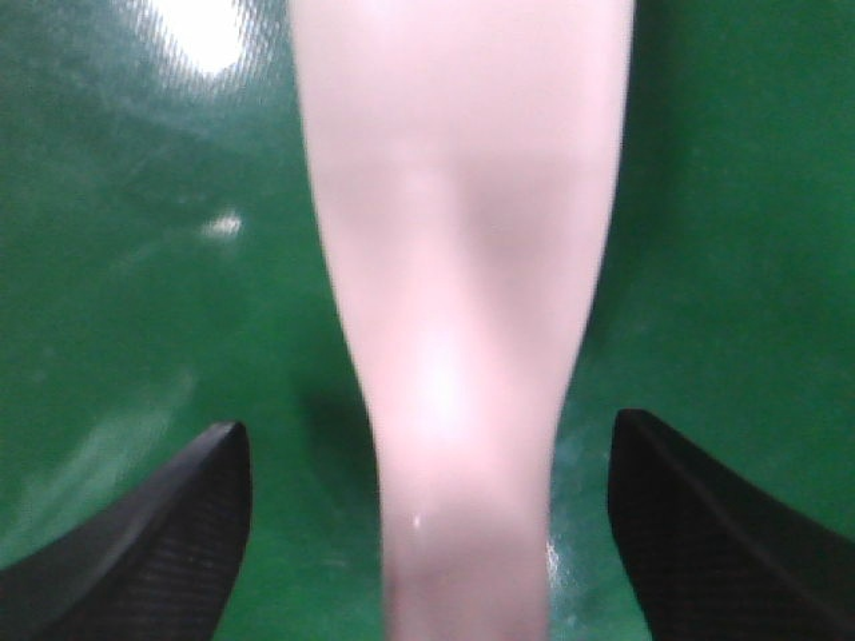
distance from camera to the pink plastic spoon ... 2.9 inches
